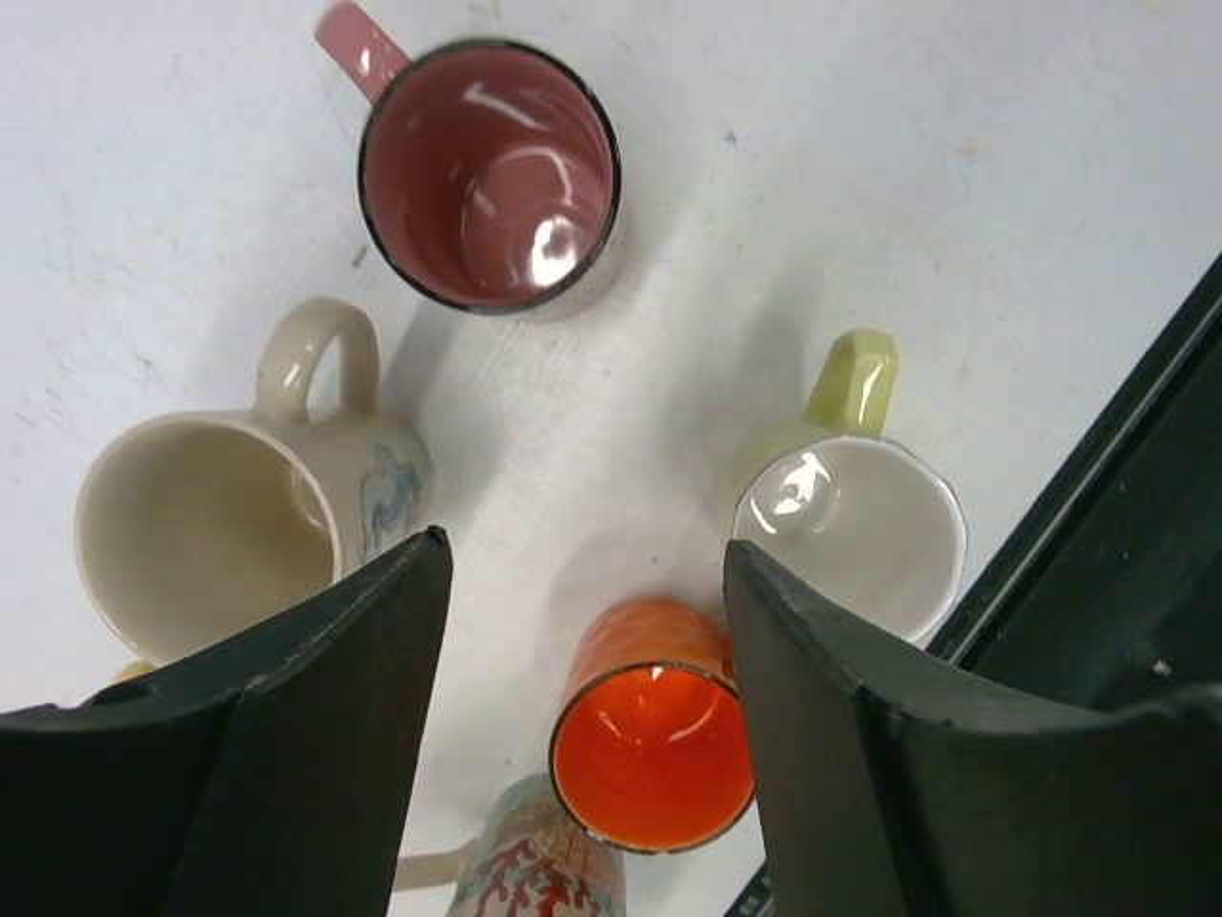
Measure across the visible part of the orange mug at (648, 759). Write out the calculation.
True span ≈ 11.0 cm
Opposite edges: (623, 604), (664, 850)
Span in the image = √((664 - 623)² + (850 - 604)²) = 249 px
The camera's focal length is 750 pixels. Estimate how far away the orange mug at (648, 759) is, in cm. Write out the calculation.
Distance from the camera = focal length × true span / span in the image = 750 × 11.0 / 249 = 33.1 cm
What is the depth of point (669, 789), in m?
0.339
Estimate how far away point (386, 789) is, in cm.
11.4
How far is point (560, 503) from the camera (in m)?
0.375
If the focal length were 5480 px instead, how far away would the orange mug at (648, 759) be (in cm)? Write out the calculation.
Distance from the camera = focal length × true span / span in the image = 5480 × 11.0 / 249 = 242.1 cm
